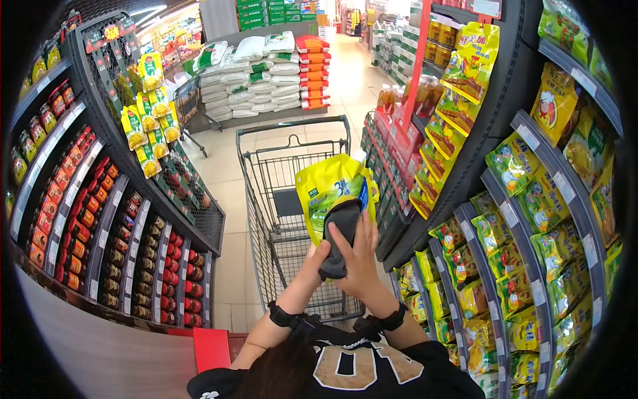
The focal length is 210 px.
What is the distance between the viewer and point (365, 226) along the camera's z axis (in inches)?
12.57

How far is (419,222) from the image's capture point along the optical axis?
84.0 cm

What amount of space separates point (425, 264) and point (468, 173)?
0.62 m

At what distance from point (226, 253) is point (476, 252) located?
1645mm

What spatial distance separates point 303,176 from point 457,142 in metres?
0.50

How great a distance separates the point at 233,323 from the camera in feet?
3.67

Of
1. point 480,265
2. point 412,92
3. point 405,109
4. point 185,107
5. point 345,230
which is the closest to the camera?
point 345,230

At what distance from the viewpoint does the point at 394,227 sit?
1069 mm

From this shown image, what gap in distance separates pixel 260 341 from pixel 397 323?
0.853 ft

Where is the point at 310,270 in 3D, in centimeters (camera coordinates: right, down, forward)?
(-1.1, 12.6, 29.5)

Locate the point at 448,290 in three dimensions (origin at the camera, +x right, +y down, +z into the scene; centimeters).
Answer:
(56.5, 44.5, 66.7)

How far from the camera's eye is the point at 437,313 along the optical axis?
0.76 meters

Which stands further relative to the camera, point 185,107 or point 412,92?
point 185,107

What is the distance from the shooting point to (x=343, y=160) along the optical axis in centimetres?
32.7

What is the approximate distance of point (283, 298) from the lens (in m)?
0.32

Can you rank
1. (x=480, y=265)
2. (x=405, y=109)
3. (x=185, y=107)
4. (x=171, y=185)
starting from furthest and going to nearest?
(x=185, y=107)
(x=171, y=185)
(x=405, y=109)
(x=480, y=265)

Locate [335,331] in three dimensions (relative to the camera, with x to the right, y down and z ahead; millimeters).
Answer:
(63, 507, 588)

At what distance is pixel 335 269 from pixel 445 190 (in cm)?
55.4

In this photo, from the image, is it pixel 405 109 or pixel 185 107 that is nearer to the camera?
pixel 405 109

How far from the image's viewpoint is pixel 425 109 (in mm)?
761

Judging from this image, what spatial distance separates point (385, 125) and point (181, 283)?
158.6 cm

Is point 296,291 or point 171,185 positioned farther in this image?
point 171,185

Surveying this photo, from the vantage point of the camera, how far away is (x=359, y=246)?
313 millimetres
